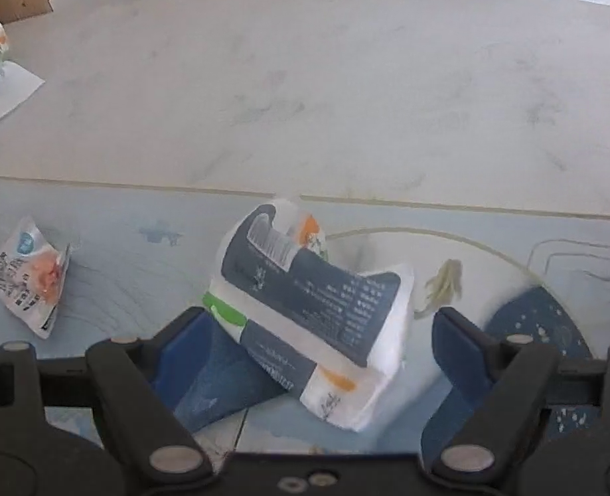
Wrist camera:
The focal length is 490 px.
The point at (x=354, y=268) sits 29.5 centimeters from the camera.
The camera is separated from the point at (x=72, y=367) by 8.5 centimeters.
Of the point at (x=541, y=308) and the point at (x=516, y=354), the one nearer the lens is the point at (x=516, y=354).
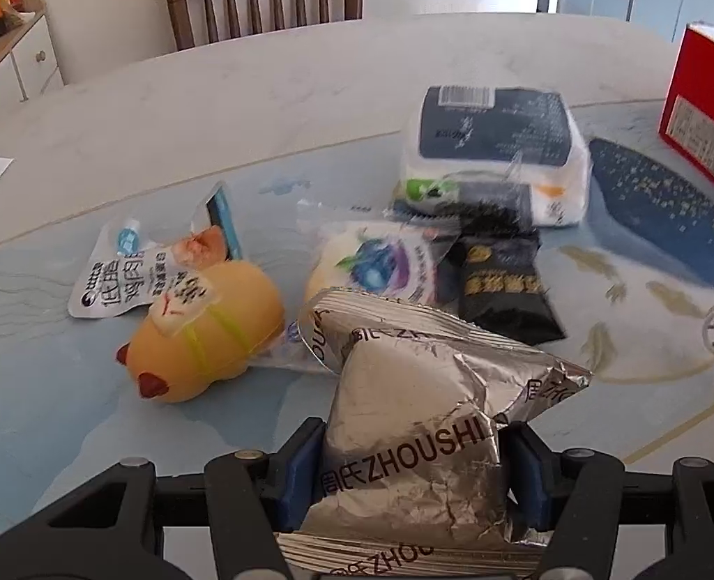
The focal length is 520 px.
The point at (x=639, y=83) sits 47.3 centimeters from the camera.
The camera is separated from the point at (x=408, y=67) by 48.0 centimeters.
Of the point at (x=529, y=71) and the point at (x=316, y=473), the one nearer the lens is the point at (x=316, y=473).
